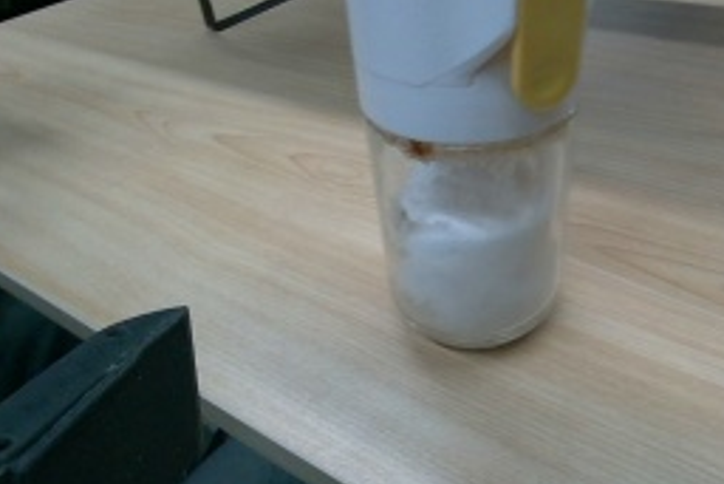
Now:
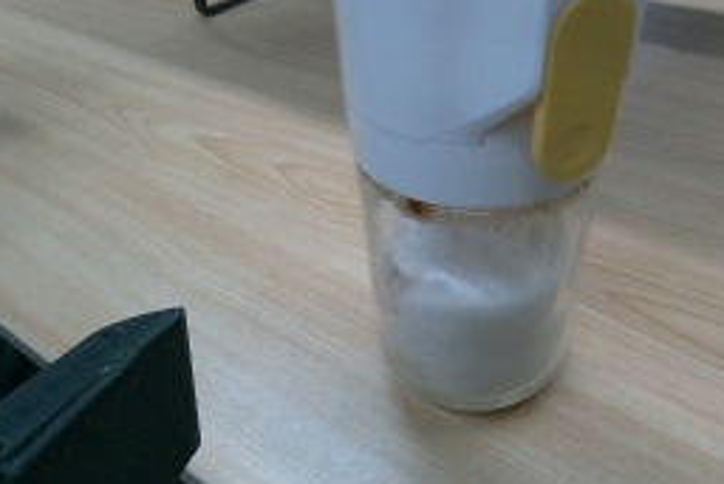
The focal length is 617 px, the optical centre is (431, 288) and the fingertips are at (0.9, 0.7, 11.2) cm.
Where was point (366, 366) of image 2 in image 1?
[378, 317]
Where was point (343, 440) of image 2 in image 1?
[361, 378]
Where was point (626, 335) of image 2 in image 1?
[614, 281]
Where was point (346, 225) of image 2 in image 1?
[355, 202]
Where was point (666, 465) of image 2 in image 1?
[653, 386]
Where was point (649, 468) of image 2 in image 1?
[638, 389]
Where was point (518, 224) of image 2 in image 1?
[506, 160]
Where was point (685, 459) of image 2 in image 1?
[671, 381]
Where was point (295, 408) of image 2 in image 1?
[316, 355]
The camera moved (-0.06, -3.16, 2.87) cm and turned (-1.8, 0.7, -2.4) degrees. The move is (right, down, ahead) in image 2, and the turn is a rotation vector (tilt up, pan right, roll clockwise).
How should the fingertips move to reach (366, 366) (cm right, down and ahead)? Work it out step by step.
Match in image 1: (378, 317)
Lens distortion: small
Corrected for the turn = (378, 317) rotated by (1.8, -0.7, 2.4) degrees = (370, 295)
Disparity in y = 295 - 366 = -71 px
Pixels from centre = 295 - 288 = 7 px
Depth = (focal length * move down - pixels from centre * move ahead) / disparity = (617 * (-3.16) - 7 * 2.87) / (-71) = (-1949.72 - 20.09) / (-71) = -1969.81 / (-71) = 27.7 cm
Right of the camera = (x - centre x) * depth / focal length = (366 - 431) * 27.7 / 617 = -2.9 cm
Down from the camera = (y - centre y) * depth / focal length = (366 - 288) * 27.7 / 617 = 3.5 cm
Offset = (right, down, depth) - fingertips = (-2.9, 3.5, 27.7) - (0.9, 0.7, 11.2) = (-3.8, 2.8, 16.5) cm
Between the fingers? no
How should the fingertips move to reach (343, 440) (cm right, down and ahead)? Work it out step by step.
Match in image 1: (361, 378)
Lens distortion: small
Corrected for the turn = (361, 378) rotated by (1.8, -0.7, 2.4) degrees = (350, 355)
Disparity in y = 355 - 440 = -85 px
Pixels from centre = 355 - 288 = 67 px
Depth = (focal length * move down - pixels from centre * move ahead) / disparity = (617 * (-3.16) - 67 * 2.87) / (-85) = (-1949.72 - 192.29) / (-85) = -2142.01 / (-85) = 25.2 cm
Right of the camera = (x - centre x) * depth / focal length = (343 - 431) * 25.2 / 617 = -3.6 cm
Down from the camera = (y - centre y) * depth / focal length = (440 - 288) * 25.2 / 617 = 6.2 cm
Offset = (right, down, depth) - fingertips = (-3.6, 6.2, 25.2) - (0.9, 0.7, 11.2) = (-4.5, 5.5, 14.0) cm
Between the fingers? no
